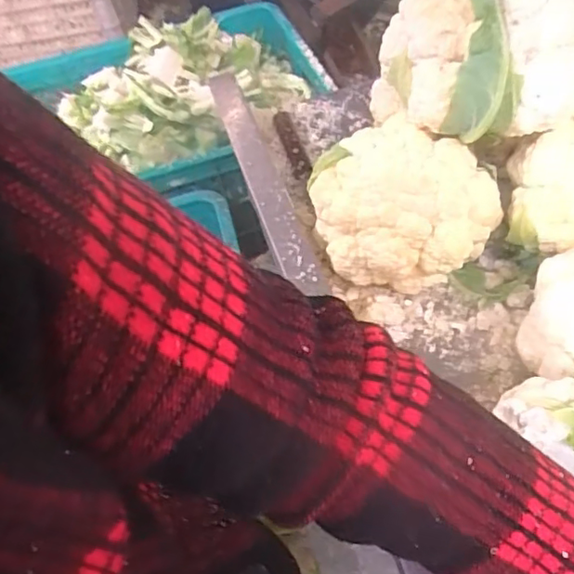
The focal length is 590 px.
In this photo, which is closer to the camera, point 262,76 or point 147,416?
point 147,416

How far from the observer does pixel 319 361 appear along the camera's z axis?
0.268 m

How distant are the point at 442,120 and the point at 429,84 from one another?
0.100 ft

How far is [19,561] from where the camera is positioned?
18.4 centimetres

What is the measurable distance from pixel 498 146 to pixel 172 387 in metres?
0.533

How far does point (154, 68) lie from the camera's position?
92.3 centimetres

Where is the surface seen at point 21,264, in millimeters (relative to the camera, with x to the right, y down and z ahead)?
(-69, -5, 172)

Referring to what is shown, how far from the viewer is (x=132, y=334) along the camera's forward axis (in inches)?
7.88

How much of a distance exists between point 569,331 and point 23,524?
15.93 inches

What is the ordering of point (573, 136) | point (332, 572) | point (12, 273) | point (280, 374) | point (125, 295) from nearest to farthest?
point (12, 273)
point (125, 295)
point (280, 374)
point (573, 136)
point (332, 572)

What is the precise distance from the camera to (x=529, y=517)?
277 millimetres

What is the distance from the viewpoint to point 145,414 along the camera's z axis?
214mm

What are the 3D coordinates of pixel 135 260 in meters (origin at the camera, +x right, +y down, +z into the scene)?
(-0.047, -0.008, 0.203)

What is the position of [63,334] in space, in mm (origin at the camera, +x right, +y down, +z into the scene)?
(-63, 15, 183)

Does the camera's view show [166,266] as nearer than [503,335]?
Yes

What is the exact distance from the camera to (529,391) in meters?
0.399

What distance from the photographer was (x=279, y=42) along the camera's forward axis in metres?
1.041

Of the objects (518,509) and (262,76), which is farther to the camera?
(262,76)

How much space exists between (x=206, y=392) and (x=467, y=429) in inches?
5.58

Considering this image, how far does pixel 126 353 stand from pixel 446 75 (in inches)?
15.18

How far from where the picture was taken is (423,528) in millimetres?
286

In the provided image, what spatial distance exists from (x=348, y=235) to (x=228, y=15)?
28.29 inches

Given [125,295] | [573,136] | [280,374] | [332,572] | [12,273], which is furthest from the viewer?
[332,572]
